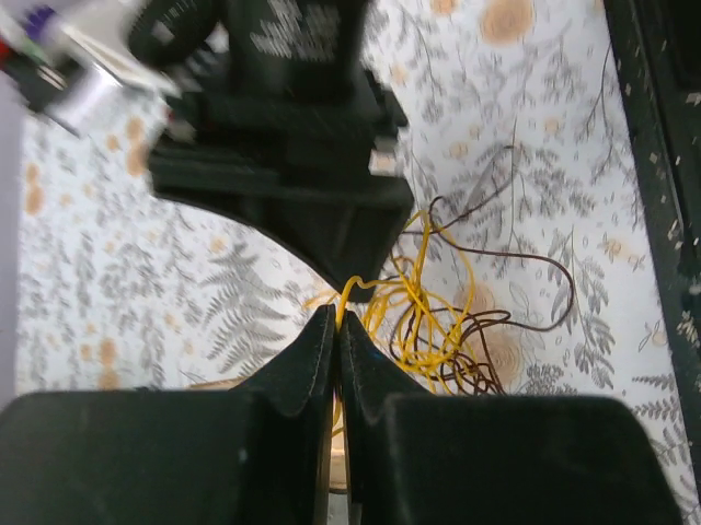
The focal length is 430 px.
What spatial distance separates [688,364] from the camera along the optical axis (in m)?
0.265

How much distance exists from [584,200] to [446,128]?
11.6 cm

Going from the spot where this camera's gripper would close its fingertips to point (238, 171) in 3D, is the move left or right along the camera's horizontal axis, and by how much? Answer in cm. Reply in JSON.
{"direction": "left", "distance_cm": 3.5}

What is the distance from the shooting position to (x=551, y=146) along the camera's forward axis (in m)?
0.308

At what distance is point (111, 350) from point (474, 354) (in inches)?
15.57

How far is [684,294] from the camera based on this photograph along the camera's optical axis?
270mm

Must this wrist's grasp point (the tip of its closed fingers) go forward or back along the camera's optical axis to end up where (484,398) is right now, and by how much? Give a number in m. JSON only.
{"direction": "back", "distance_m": 0.115}

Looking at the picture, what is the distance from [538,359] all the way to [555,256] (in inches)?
2.88

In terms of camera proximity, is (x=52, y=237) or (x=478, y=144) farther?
(x=52, y=237)

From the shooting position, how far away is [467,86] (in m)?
0.338

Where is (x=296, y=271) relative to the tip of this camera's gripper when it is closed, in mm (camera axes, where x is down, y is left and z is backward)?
(-13, 40, -239)

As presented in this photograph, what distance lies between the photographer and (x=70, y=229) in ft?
1.754

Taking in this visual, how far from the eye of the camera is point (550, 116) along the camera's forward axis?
31.0cm

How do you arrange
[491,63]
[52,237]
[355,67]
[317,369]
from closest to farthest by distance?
[317,369], [355,67], [491,63], [52,237]

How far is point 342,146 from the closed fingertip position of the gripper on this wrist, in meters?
0.068

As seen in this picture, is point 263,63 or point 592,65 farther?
point 592,65

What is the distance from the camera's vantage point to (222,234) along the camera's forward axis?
42.8cm

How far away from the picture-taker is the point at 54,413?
0.033 metres

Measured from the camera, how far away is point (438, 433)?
0.115ft

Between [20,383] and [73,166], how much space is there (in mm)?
288

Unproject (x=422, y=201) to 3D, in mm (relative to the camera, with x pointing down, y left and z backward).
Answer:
(-52, -64, -345)

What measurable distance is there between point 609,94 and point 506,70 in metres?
0.074

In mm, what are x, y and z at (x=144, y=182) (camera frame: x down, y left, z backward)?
(-96, 225, -485)

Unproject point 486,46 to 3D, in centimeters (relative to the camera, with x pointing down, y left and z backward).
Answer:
(-17.3, -11.4, -33.5)

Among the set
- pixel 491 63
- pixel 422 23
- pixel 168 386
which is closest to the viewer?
pixel 491 63

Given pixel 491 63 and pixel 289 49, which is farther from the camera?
pixel 491 63

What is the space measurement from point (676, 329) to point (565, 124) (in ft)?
0.511
